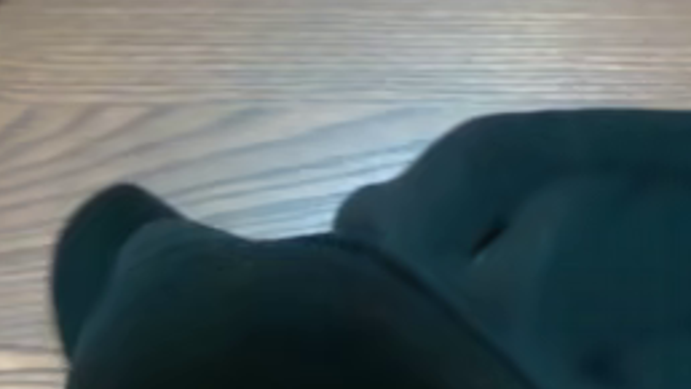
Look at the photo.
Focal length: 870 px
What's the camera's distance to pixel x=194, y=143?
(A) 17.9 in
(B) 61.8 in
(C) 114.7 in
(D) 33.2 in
(A)
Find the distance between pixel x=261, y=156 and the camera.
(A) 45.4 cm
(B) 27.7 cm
(A)
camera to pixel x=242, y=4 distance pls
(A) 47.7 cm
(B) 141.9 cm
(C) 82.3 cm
(A)
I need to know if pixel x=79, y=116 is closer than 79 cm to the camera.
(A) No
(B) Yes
(B)
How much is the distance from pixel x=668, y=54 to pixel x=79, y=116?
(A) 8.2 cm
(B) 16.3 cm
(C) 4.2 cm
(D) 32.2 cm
(D)
